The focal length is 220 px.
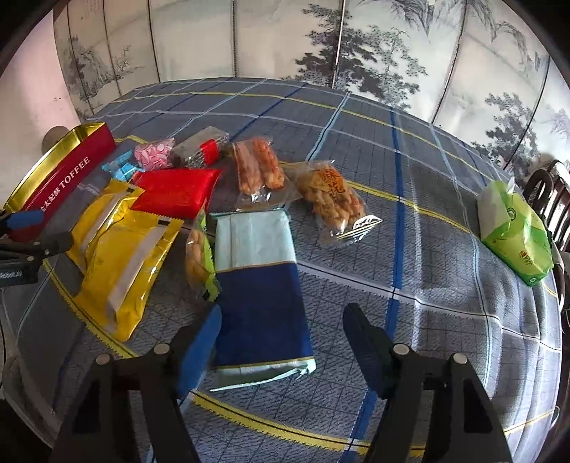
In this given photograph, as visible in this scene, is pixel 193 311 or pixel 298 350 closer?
pixel 298 350

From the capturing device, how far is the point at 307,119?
0.958 feet

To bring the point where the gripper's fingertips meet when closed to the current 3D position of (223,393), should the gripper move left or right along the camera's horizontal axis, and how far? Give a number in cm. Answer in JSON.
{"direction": "left", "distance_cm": 3.5}

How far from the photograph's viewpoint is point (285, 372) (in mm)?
102

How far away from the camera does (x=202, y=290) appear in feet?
0.432

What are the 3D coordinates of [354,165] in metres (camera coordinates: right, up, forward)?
(0.085, 0.093, 0.229)

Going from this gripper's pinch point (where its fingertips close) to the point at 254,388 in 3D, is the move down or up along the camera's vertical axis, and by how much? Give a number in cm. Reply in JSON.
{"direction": "down", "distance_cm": 4.7}

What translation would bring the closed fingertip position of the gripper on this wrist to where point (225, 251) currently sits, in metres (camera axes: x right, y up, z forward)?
(-0.037, 0.033, 0.012)

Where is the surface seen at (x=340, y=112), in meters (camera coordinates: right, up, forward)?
(0.105, 0.236, 0.323)

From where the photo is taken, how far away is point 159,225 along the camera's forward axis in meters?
0.150

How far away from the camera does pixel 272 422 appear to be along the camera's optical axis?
0.094 meters

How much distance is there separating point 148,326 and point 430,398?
201 mm

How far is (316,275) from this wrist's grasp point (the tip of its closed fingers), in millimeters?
37

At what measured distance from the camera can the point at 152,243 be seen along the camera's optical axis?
140 mm

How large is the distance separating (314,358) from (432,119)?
111.4cm

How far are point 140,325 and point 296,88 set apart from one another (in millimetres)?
508

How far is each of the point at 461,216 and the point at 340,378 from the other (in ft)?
0.769

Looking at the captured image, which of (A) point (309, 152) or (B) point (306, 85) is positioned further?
(B) point (306, 85)

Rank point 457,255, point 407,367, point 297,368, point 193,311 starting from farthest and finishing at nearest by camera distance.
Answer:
point 457,255
point 193,311
point 297,368
point 407,367

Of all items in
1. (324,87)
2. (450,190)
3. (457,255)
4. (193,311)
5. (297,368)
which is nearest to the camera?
(297,368)

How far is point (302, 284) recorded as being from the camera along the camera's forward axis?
147 mm

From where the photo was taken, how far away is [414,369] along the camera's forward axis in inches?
2.26

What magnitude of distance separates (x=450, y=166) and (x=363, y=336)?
35.2 centimetres

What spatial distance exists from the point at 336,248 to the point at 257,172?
9.4cm

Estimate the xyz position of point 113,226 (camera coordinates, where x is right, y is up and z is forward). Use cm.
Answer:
(-14.2, 1.7, 14.6)

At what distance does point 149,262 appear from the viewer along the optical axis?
13.3 cm
